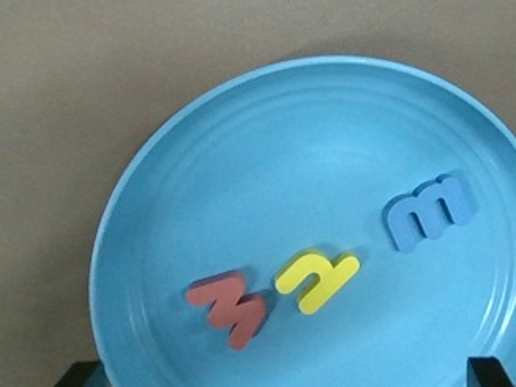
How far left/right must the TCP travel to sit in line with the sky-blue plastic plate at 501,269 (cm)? About 9.0 cm to the right, I think.
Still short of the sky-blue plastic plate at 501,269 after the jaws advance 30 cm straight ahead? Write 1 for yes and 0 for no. 0
